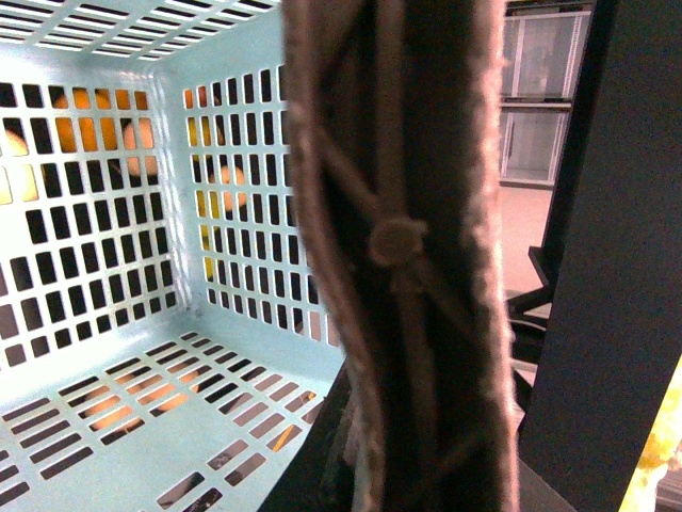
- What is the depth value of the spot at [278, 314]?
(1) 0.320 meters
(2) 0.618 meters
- (1)
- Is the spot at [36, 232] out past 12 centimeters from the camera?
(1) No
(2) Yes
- (2)
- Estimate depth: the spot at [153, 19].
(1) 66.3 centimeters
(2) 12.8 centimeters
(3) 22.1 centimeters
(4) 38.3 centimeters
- (3)
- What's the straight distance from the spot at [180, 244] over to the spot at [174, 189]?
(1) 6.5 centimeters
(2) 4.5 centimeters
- (2)
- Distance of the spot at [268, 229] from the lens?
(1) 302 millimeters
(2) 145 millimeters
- (1)
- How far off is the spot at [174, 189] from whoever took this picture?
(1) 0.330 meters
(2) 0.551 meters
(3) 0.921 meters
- (1)
